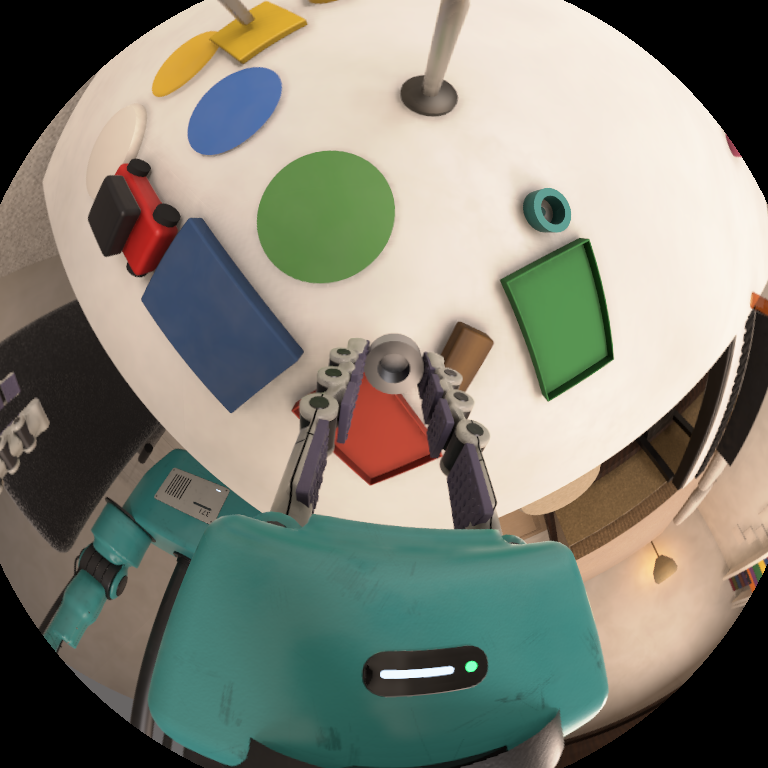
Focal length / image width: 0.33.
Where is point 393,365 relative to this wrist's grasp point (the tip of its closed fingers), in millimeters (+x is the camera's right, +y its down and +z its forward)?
(1, -7, 18)

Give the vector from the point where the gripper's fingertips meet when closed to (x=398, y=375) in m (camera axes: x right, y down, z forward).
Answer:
(0.004, 0.000, 0.017)

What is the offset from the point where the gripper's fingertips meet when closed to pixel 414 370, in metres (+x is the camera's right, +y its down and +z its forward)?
(0.013, -0.003, 0.004)

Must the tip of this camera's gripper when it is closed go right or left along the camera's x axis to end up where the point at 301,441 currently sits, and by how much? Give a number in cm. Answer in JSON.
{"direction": "left", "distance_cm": 3.4}

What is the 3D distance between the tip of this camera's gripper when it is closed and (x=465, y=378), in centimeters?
10.1

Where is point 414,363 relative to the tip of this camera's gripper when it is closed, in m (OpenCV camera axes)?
(0.012, -0.007, 0.002)

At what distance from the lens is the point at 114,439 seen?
36.7cm

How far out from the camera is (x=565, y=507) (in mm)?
1263

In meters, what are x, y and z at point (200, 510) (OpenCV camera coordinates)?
(-0.389, 0.268, 0.397)

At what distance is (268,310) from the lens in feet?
0.69

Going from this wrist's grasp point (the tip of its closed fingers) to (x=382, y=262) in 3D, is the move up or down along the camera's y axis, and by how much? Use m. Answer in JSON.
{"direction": "up", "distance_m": 0.095}

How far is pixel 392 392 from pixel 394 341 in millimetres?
34

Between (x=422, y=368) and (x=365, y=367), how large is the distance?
1.35 inches

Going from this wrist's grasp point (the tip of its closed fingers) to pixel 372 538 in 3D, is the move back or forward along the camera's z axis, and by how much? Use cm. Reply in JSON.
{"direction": "back", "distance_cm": 10.6}

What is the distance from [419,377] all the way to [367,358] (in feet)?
0.11

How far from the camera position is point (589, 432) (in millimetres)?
286

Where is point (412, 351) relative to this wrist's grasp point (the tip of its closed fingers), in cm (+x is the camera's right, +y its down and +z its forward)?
(1.1, -1.4, -0.2)

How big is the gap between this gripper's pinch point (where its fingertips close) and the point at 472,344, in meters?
0.10

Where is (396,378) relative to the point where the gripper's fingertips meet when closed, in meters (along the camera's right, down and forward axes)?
(0.002, 0.002, 0.014)

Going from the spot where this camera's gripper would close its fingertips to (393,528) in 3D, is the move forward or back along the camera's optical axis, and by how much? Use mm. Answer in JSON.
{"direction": "back", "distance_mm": 102}
